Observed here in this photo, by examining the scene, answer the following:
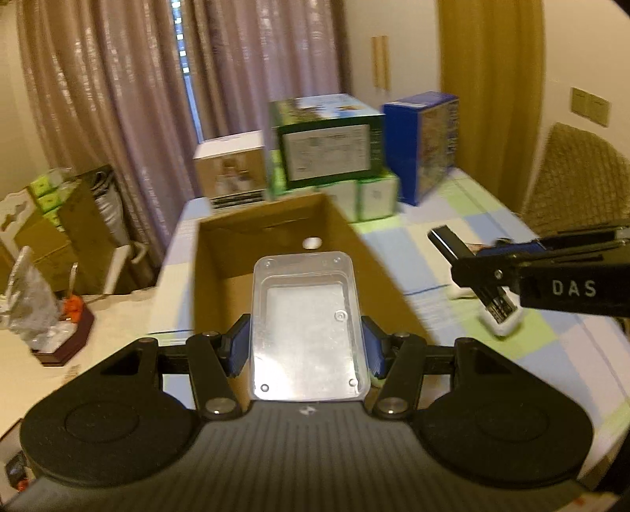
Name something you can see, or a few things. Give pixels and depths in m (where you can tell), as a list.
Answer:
- clear plastic box (307, 323)
- open cardboard carton (378, 272): 0.327 m
- padded chair (579, 177)

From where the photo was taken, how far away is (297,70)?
1.310 m

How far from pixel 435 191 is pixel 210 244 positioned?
0.551m

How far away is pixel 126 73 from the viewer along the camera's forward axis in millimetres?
1077

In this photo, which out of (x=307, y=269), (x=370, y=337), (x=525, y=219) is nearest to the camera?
(x=370, y=337)

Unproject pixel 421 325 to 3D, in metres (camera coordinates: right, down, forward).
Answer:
(0.105, 0.070, 0.250)

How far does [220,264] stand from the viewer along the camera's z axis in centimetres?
49.3

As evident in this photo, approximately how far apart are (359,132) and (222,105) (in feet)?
3.607

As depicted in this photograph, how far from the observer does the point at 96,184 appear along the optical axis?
1165 mm

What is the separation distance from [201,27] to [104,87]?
0.584 meters

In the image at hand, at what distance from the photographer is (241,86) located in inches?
50.68

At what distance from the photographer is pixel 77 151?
4.180 ft

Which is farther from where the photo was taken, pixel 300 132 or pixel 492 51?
pixel 492 51

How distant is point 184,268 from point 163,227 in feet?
4.063

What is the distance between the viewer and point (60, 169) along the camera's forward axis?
3.129ft

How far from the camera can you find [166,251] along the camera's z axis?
1.697 m

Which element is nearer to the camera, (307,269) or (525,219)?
(307,269)

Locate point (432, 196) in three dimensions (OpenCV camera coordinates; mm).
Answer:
(306, -131, 669)
